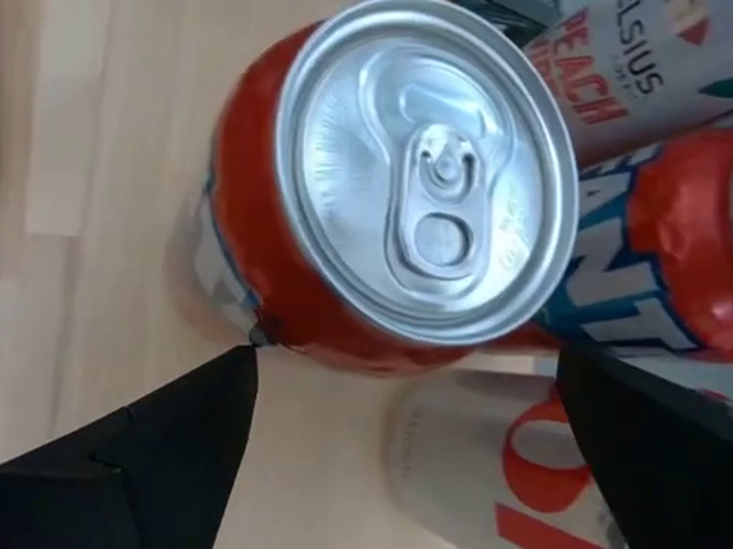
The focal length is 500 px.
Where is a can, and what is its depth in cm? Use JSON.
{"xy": [712, 273], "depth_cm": 11.4}
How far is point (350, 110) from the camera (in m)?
0.07
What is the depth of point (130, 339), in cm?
16.6
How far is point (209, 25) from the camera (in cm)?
18.7
